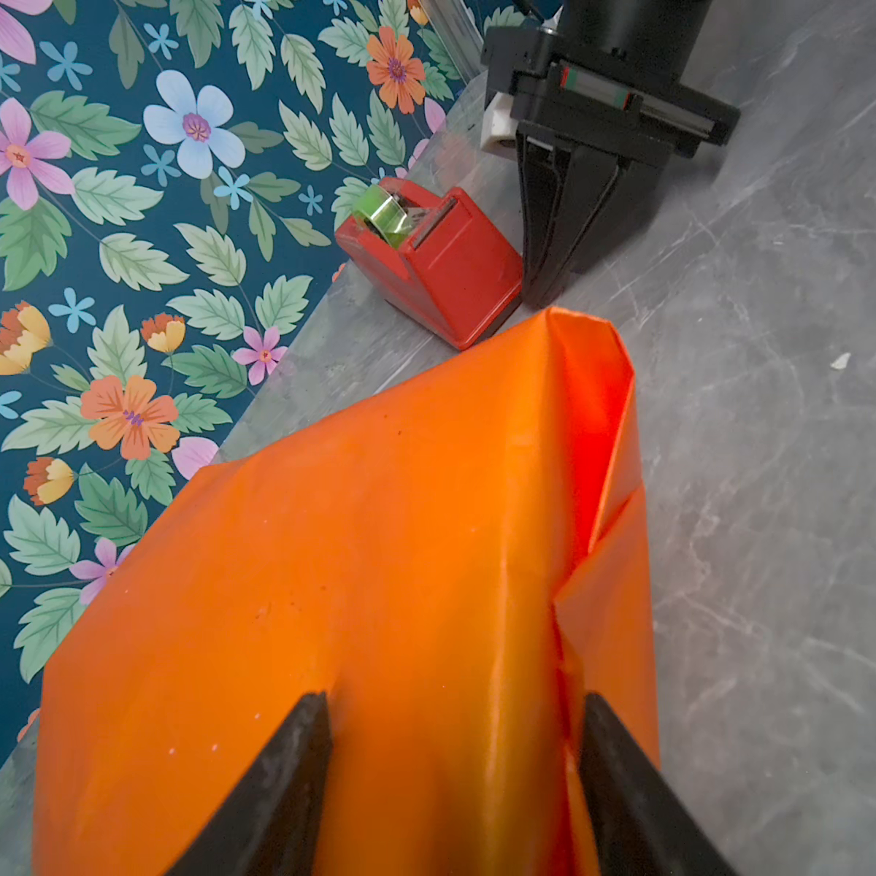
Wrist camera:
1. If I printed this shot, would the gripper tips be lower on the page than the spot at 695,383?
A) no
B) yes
B)
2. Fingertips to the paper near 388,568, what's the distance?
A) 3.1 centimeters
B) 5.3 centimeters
A)
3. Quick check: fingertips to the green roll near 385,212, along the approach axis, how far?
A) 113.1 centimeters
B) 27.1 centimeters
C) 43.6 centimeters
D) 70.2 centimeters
B)
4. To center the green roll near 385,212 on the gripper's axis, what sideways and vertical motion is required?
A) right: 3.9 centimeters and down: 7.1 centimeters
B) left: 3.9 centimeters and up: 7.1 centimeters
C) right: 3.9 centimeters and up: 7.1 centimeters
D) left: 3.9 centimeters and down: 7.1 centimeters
B)
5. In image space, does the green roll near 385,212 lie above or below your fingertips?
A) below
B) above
B)
